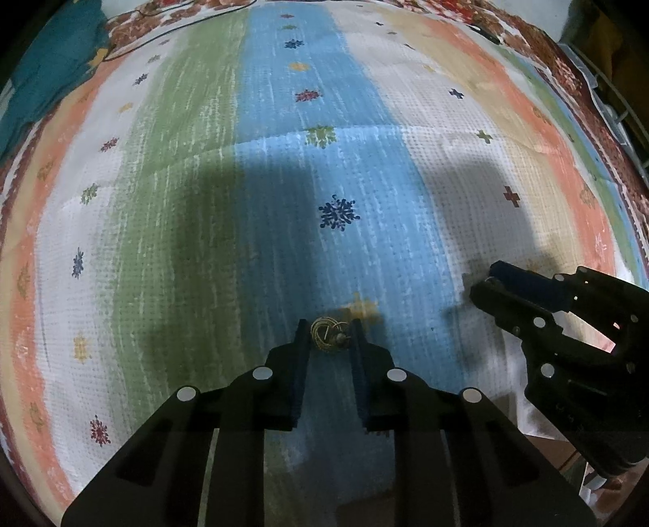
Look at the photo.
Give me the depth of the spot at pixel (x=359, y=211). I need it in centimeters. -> around 14.0 centimeters
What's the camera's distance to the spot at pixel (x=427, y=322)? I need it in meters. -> around 0.128 meters
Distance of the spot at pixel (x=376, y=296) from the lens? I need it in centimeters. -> around 12.9 centimeters
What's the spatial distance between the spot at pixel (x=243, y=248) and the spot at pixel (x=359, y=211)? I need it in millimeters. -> around 68 millimeters
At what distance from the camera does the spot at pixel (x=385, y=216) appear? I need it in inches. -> around 5.5 inches
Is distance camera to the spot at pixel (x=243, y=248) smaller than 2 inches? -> nope
